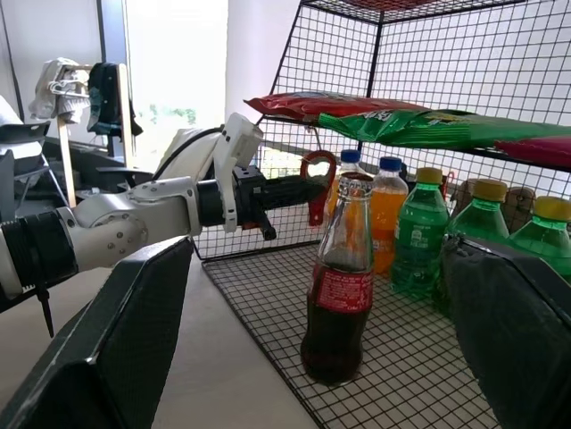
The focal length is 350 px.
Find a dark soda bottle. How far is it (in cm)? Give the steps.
Pixel: (340, 294)
Endpoints: (329, 385), (355, 173)
Span in the image = √((355 - 329)² + (385 - 173)²) = 214 px
Real span ≈ 18.8 cm
Depth = focal length · real span / span in the image = 350 · 18.8 / 214 = 30.7 cm
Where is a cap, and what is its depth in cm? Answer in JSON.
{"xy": [488, 189], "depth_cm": 36.3}
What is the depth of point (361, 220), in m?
0.287
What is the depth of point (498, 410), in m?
0.072
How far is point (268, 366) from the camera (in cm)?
32.8
